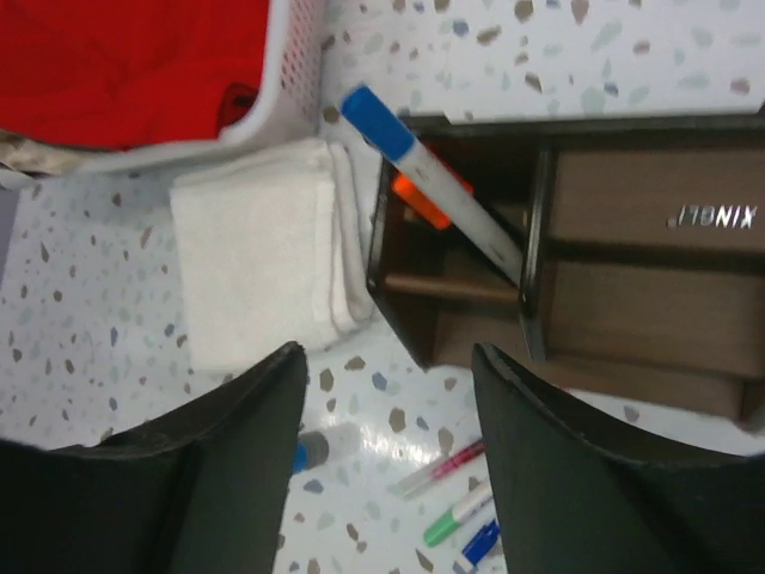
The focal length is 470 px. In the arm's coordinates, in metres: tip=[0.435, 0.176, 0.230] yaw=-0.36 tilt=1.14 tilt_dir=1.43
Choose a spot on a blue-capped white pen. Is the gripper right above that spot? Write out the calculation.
Blue-capped white pen: pixel (362, 108)
Where the gripper would land: (516, 375)
Offset right in the picture ≈ -0.014 m
Offset up in the picture ≈ 0.095 m
Picture right, in the arm's axes = (cos(yaw), sin(yaw)) = (cos(-0.36), sin(-0.36)) = (0.936, -0.352)
Picture up, in the arm's axes = (-sin(yaw), cos(yaw)) = (0.352, 0.936)
Move = offset right × picture right + offset up × picture up = -0.014 × (0.936, -0.352) + 0.095 × (0.352, 0.936) = (0.020, 0.094) m
New position = tip + move = (0.435, 0.176) + (0.020, 0.094) = (0.455, 0.270) m
Distance to move = √(0.020² + 0.094²) = 0.096 m
Lined up (within 0.02 m)? 0.096 ≥ 0.02, so no
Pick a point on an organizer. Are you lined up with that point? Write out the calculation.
Organizer: pixel (638, 299)
Where the gripper would land: (516, 375)
Offset right in the picture ≈ 0.078 m
Offset up in the picture ≈ 0.031 m
Picture right, in the arm's axes = (cos(yaw), sin(yaw)) = (cos(-0.36), sin(-0.36)) = (0.936, -0.352)
Picture up, in the arm's axes = (-sin(yaw), cos(yaw)) = (0.352, 0.936)
Move = offset right × picture right + offset up × picture up = 0.078 × (0.936, -0.352) + 0.031 × (0.352, 0.936) = (0.084, 0.002) m
New position = tip + move = (0.435, 0.176) + (0.084, 0.002) = (0.519, 0.178) m
Distance to move = √(0.084² + 0.002²) = 0.084 m
Lined up (within 0.02 m)? 0.084 ≥ 0.02, so no
